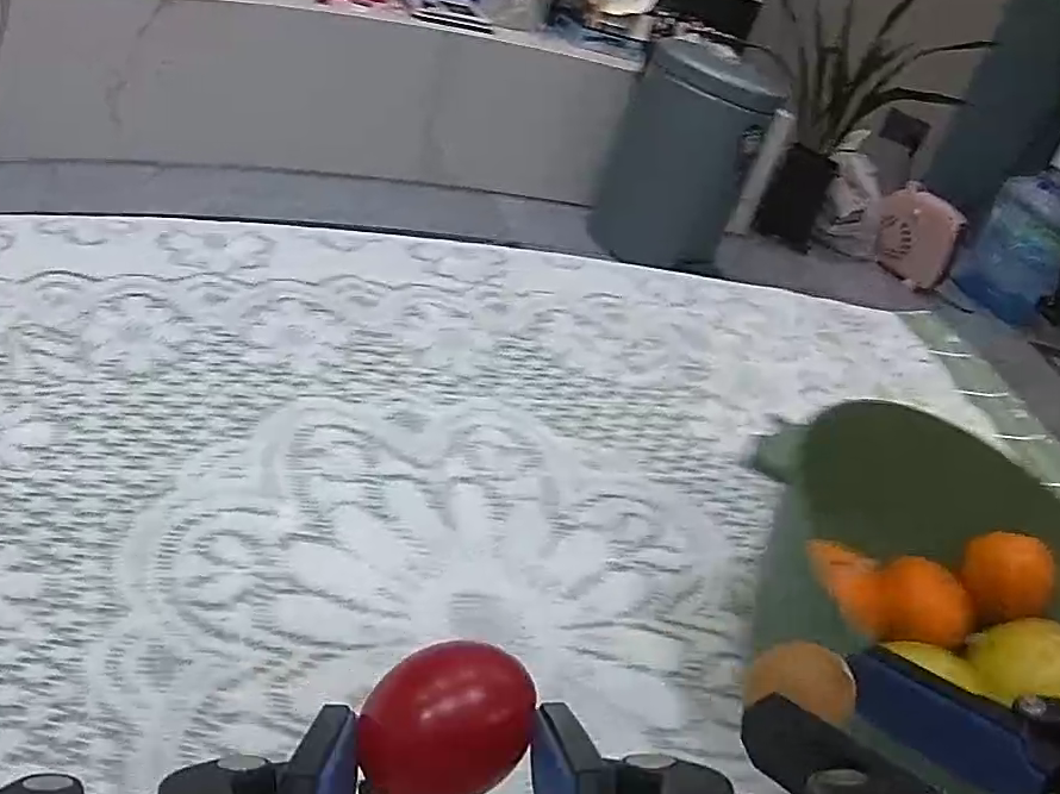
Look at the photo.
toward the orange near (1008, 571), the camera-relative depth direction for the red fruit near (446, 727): farther
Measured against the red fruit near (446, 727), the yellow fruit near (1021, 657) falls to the right in the image.
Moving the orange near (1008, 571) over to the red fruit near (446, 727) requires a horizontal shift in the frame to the left.
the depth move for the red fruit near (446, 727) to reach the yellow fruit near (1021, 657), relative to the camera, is farther
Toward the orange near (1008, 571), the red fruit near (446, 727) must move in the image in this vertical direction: up.
